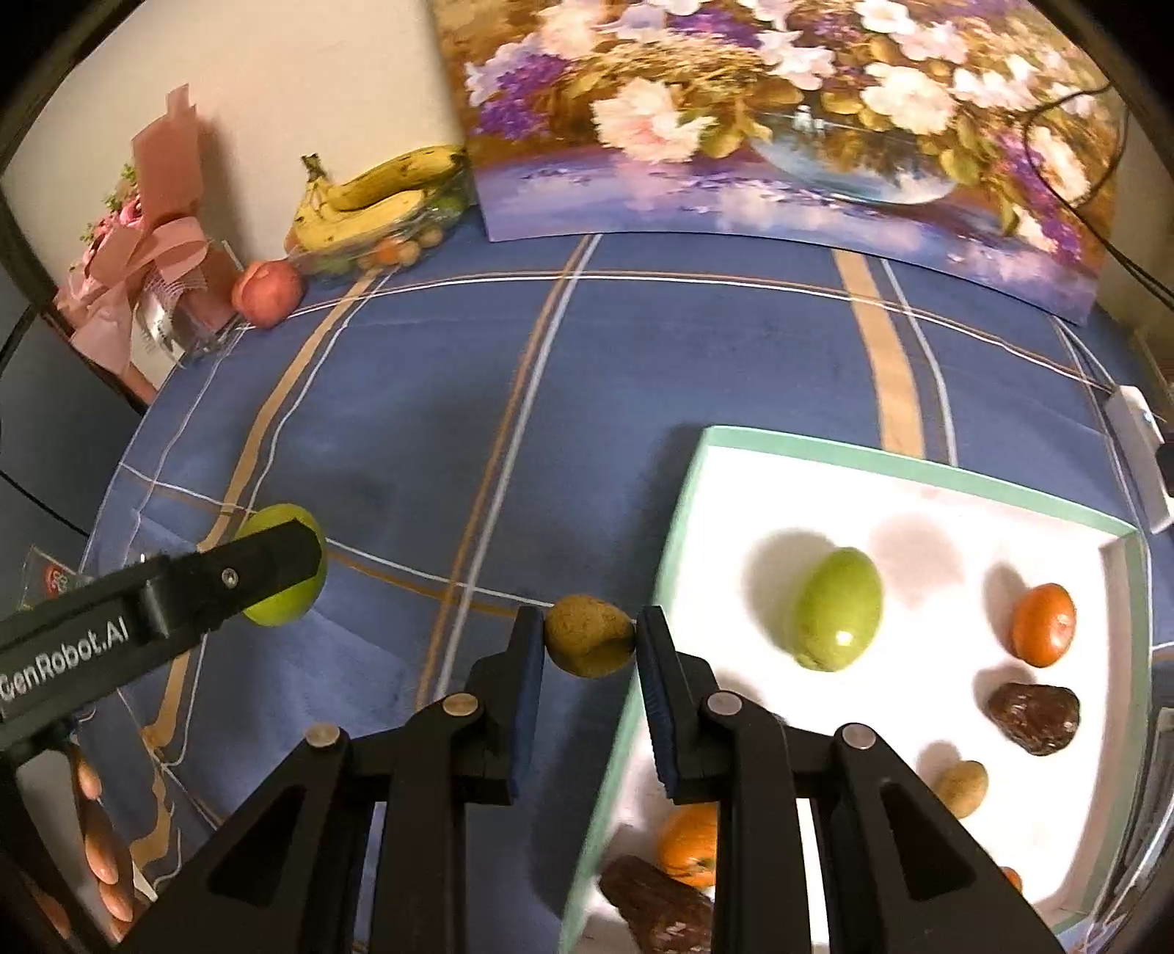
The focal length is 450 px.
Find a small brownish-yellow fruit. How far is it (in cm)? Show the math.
Pixel: (588, 634)
Endpoints: (589, 596), (589, 677)
Apparent span = 677 - 596 = 81 px
Physical span: about 2.2 cm
Depth = focal length * physical span / apparent span = 450 * 2.2 / 81 = 12.2 cm
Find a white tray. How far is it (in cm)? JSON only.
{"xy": [955, 541], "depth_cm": 16.4}
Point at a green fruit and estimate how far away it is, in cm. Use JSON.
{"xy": [841, 601], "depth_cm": 13.8}
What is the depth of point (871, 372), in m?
0.209
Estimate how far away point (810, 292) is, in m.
0.249
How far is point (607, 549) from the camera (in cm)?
20.1
